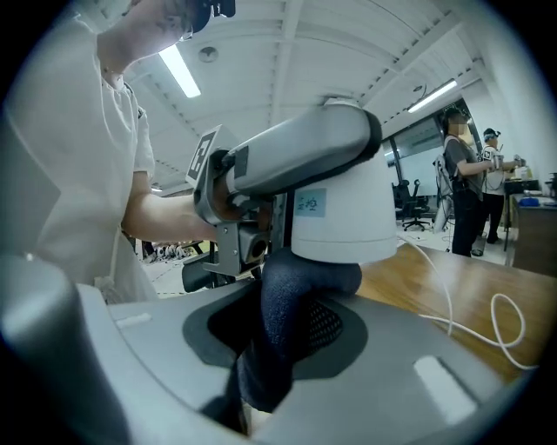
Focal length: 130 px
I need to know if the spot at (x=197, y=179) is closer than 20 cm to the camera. Yes
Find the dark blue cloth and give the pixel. (x=288, y=299)
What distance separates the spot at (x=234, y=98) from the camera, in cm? 173.8 cm
